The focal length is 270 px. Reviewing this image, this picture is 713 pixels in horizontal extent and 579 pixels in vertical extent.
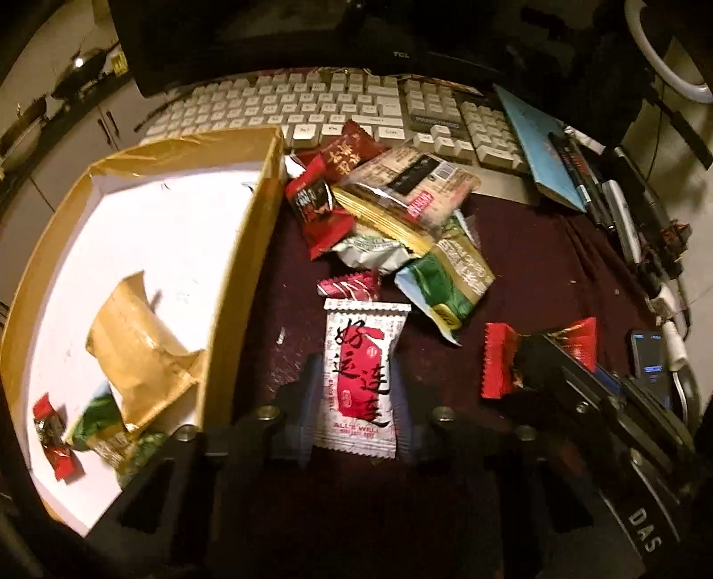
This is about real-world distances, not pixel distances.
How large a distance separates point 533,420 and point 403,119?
0.259 m

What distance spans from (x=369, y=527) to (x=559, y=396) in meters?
0.101

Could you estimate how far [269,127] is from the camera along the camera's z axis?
164mm

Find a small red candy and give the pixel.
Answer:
[54, 428]

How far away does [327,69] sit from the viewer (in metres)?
0.233

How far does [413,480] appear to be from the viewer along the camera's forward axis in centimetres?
10.7

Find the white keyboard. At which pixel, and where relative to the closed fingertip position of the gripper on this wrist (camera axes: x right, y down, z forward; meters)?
[312,107], offset (-0.038, -0.206, 0.078)

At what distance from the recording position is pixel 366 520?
0.315 feet

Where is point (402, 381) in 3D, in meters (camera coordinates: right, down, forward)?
(0.018, 0.033, 0.097)

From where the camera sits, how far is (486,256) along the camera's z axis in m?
0.173

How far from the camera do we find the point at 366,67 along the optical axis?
23.6 cm

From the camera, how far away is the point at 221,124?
19.9 centimetres

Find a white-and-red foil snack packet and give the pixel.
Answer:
(362, 379)

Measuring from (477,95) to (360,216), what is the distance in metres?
0.251

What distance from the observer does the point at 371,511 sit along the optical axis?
0.099 metres

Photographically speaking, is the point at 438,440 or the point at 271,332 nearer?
the point at 438,440

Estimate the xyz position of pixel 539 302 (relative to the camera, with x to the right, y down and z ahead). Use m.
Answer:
(0.128, 0.006, 0.158)

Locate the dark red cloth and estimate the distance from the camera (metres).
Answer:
[535, 276], 0.168 metres

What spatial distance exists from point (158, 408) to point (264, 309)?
0.080 m

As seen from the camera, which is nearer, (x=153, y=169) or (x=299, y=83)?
(x=153, y=169)

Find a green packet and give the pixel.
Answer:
[96, 421]

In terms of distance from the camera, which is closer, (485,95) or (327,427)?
(327,427)

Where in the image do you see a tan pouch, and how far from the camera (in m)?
[138,352], 0.097 m
